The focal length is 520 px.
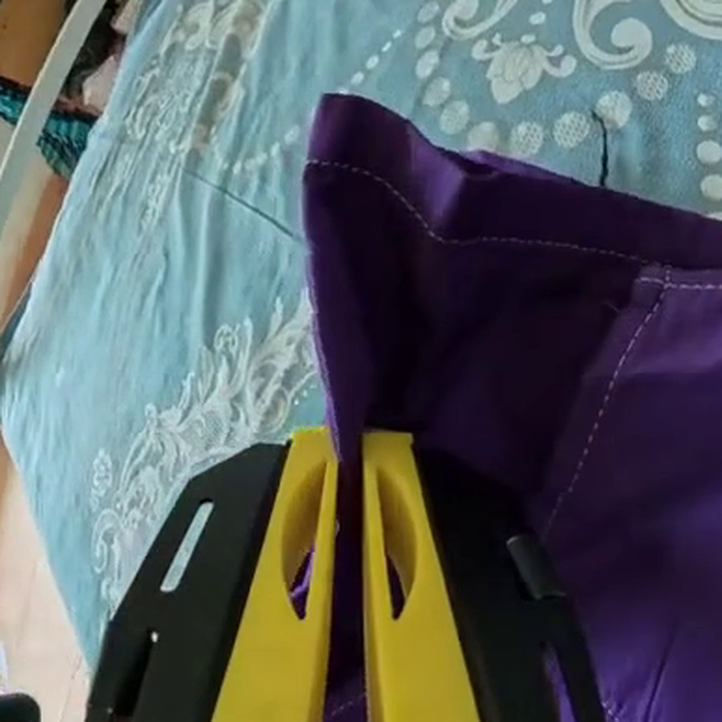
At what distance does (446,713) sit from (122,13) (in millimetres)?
1946

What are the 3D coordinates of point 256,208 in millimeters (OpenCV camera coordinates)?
(-64, -96, 316)

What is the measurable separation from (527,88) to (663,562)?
19.5cm

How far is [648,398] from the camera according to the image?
0.434 feet

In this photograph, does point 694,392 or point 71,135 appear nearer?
point 694,392

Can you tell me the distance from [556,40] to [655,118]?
0.211ft

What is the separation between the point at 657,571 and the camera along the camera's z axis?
0.126 m

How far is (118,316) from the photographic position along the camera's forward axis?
41.4 cm

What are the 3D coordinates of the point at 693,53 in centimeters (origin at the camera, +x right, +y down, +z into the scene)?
(12.7, -12.4, 16.3)

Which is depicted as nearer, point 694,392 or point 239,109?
point 694,392

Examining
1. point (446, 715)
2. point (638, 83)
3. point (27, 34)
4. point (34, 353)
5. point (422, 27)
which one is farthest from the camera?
point (27, 34)

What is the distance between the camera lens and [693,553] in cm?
12.2

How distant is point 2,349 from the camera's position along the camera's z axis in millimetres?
618

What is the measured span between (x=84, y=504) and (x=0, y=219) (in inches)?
16.10

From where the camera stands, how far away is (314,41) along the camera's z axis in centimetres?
31.6

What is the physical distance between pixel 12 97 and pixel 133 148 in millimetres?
1551

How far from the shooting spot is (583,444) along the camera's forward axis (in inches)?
5.57

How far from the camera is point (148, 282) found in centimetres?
39.2

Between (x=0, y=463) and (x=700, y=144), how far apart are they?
303.7 cm

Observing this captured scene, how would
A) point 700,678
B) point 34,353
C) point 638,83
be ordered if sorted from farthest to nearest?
1. point 34,353
2. point 638,83
3. point 700,678

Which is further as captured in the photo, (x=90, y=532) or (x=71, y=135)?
(x=71, y=135)

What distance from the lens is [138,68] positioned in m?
0.519

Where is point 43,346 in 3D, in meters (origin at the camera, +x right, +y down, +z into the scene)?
(-0.357, -0.027, 0.529)
